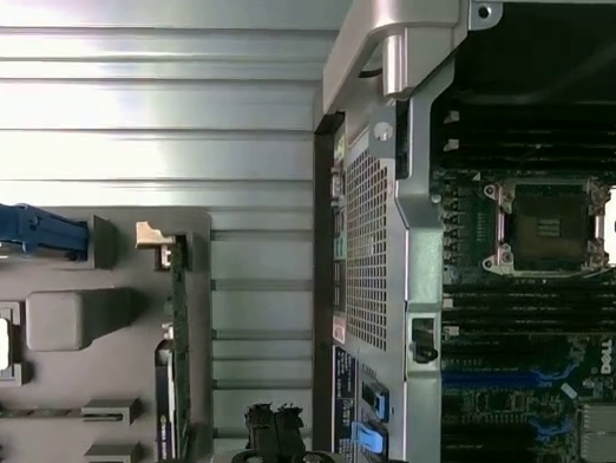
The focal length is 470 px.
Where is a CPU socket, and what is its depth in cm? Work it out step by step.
Pixel: (549, 221)
Edge pixels: (496, 227), (603, 227)
Span in the image = 603 - 496 = 107 px
Physical span ≈ 8.2 cm
Distance = focal length · physical span / span in the image = 470 · 8.2 / 107 = 36.0 cm
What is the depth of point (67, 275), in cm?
35.9
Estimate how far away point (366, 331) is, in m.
0.266
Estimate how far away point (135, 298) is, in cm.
36.2
